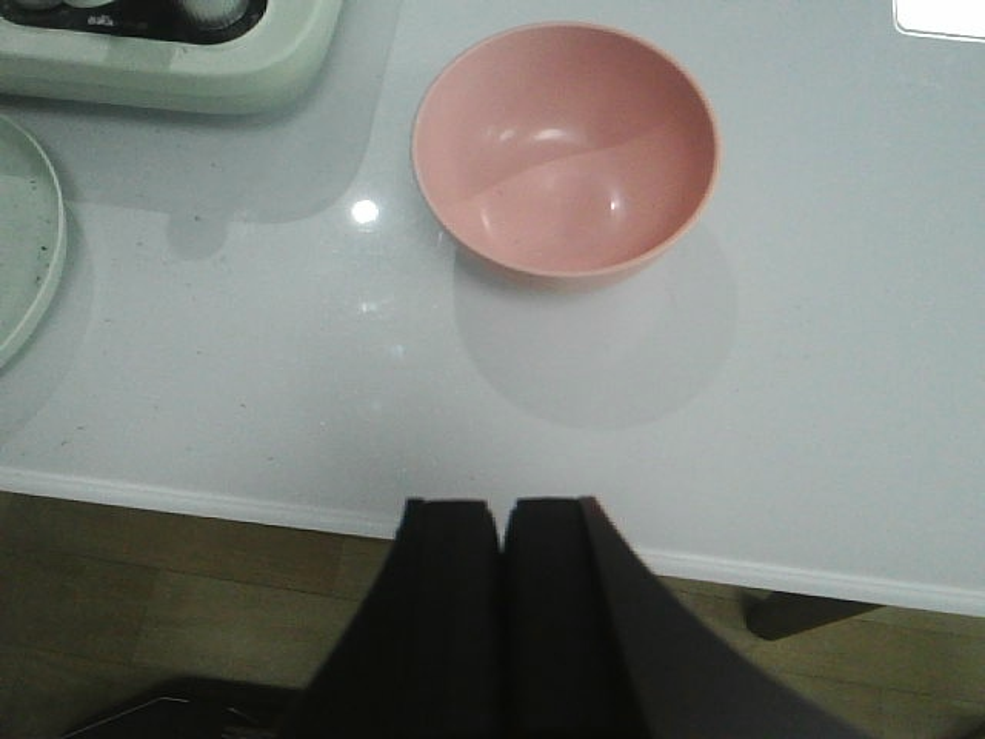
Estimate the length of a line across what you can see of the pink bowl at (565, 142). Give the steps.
Actual size ≈ 13.5 cm
Edges: (413, 150), (716, 150)
Size in the image = 716 − 413 = 303 px
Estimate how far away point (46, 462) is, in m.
0.34
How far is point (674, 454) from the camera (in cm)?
34.0
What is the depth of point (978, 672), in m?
1.00
